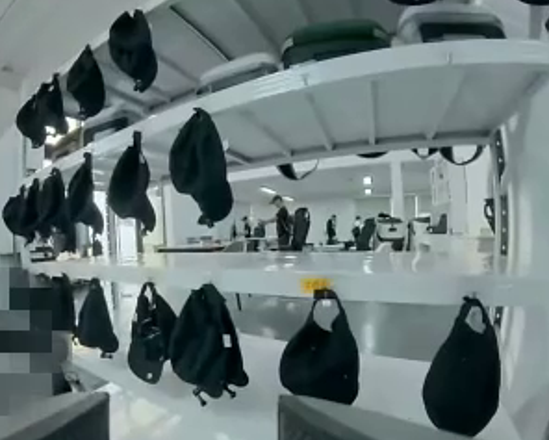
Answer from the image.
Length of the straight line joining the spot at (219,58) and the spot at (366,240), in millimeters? 4772 mm
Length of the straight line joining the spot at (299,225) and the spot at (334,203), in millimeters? 2445 mm
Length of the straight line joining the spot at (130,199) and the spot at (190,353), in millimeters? 421 mm
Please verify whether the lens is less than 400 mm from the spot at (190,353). No
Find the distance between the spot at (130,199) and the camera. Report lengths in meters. 0.657 m
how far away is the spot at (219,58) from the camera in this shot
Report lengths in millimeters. 1129 mm
